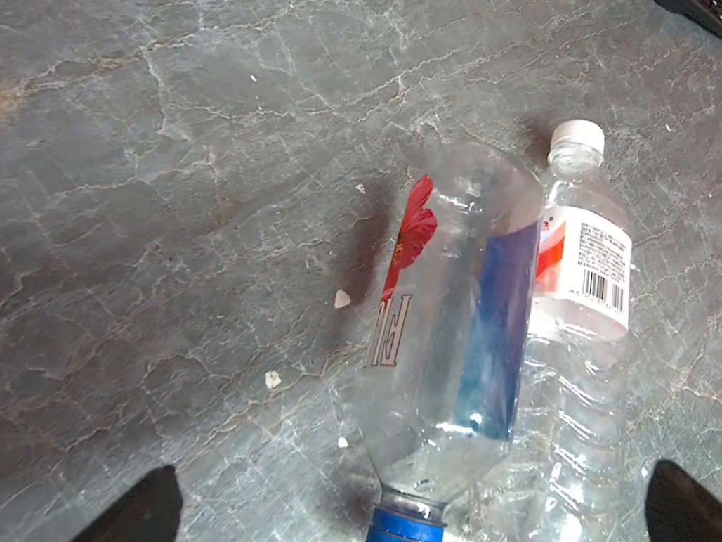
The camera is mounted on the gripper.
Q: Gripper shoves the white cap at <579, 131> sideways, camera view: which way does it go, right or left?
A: Right
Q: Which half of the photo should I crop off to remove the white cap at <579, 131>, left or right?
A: Right
